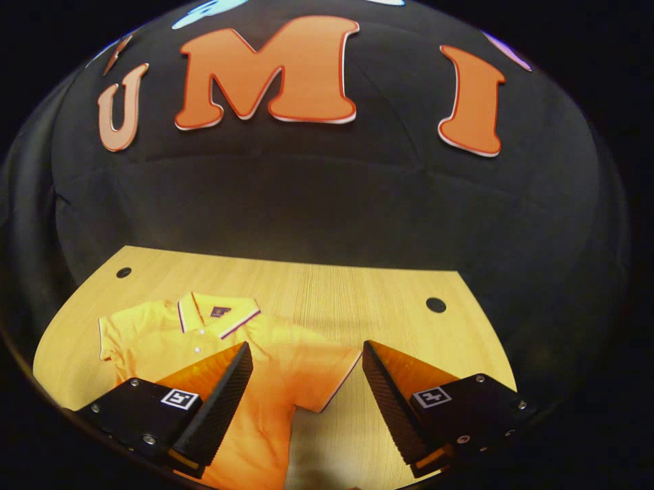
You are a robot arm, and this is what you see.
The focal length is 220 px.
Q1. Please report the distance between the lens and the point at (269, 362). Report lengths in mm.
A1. Close to 280 millimeters.

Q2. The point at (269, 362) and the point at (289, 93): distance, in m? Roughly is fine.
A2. They're about 0.49 meters apart.

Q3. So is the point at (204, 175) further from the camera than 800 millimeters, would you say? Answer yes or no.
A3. no

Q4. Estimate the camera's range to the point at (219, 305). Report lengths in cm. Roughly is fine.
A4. 38 centimeters or so.

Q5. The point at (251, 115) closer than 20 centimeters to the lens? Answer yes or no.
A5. no

